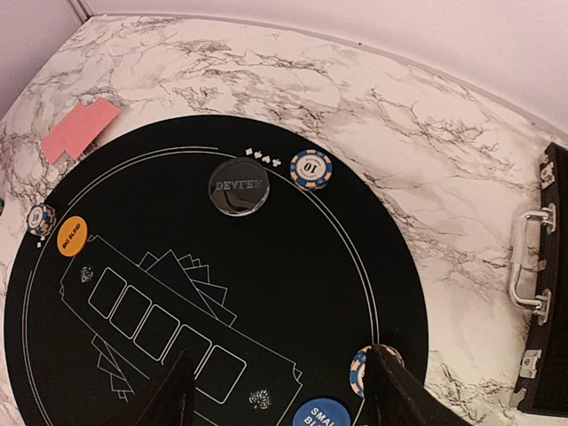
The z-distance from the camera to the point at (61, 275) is 29 centimeters.
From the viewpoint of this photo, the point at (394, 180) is 29 centimeters away.
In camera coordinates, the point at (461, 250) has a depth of 26 centimeters.
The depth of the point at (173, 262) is 28 centimeters.
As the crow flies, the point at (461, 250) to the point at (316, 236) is 14 centimeters.
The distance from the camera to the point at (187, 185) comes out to 31 centimeters.
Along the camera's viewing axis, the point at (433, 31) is 32 centimeters out.
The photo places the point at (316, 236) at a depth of 28 centimeters.
